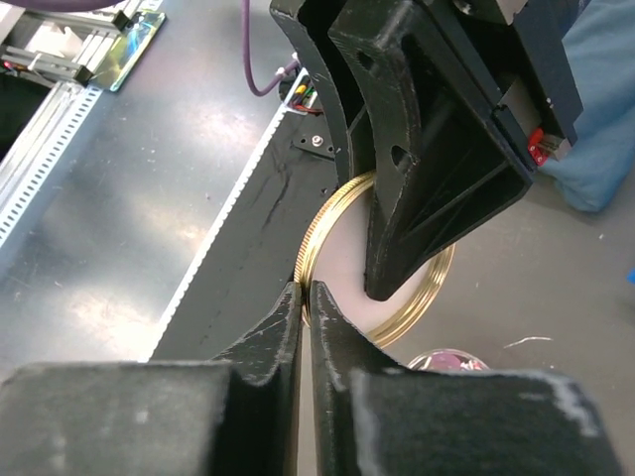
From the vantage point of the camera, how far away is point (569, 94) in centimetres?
11.7

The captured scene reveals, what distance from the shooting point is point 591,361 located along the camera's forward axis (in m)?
0.329

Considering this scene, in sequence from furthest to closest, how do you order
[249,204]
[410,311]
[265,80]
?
1. [265,80]
2. [249,204]
3. [410,311]

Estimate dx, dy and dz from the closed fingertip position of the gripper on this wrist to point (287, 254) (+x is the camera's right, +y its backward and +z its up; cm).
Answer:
(-3.1, -29.9, 0.5)

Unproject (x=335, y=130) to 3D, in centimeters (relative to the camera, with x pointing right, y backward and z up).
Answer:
(0.7, -14.7, 4.2)

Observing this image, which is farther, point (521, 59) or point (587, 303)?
point (587, 303)

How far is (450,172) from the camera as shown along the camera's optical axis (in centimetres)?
14.0

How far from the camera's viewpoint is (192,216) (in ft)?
1.659

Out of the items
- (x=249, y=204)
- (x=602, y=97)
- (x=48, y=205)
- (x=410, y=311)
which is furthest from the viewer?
(x=48, y=205)

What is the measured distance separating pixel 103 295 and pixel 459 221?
493 millimetres

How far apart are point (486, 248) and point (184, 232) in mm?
360

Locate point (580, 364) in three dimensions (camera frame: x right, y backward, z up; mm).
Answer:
(227, -331, -106)

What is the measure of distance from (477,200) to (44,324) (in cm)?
58.4

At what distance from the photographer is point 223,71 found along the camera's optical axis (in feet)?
1.910

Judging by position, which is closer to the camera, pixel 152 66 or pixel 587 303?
pixel 587 303

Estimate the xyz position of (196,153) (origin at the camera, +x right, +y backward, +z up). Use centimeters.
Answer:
(-16.8, -54.2, 12.3)

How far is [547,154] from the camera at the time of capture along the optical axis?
0.457 ft

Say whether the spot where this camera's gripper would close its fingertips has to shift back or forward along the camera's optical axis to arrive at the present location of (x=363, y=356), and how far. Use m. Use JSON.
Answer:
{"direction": "back", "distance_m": 0.067}

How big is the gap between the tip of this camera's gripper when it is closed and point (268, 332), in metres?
0.053

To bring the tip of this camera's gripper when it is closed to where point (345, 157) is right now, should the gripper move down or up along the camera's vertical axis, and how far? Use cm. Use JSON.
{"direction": "up", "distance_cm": 5.3}

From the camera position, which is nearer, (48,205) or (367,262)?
(367,262)

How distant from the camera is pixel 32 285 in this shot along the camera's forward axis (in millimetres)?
552

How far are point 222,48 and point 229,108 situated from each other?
4.88 inches

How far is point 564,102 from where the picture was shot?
0.387 feet

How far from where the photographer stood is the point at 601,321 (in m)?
0.336

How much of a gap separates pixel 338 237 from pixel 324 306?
0.036 m

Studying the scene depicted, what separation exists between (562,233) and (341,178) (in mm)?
306
